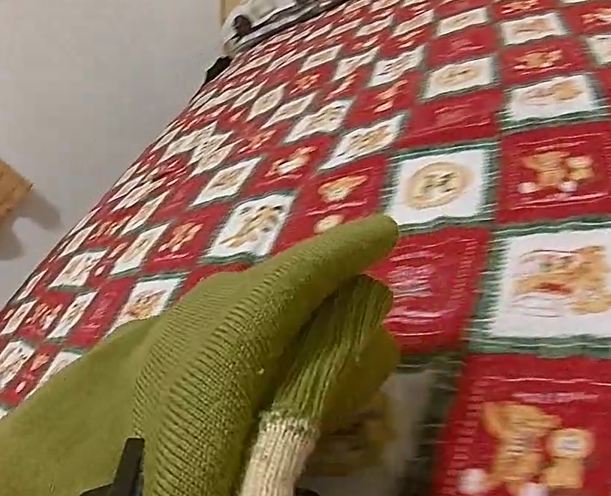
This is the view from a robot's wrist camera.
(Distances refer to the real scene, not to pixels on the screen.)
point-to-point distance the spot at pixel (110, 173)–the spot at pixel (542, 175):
197.8 cm
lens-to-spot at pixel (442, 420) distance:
18.4 cm
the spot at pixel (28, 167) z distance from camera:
163.2 cm
